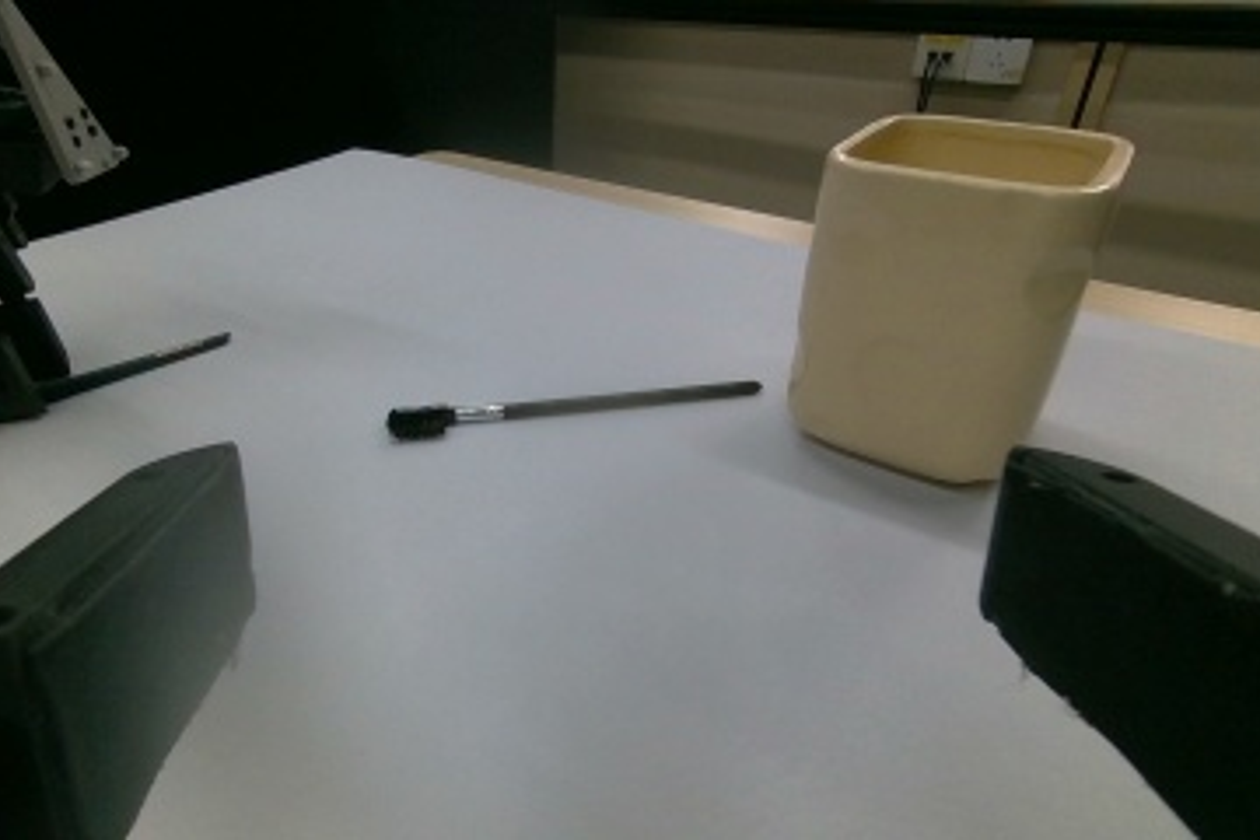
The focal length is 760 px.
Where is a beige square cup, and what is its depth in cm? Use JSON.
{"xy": [964, 201], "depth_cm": 22.2}
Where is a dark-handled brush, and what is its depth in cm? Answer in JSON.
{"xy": [418, 421], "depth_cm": 31.9}
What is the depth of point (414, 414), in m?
0.323
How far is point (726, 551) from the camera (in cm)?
25.4
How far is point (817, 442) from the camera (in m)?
0.303
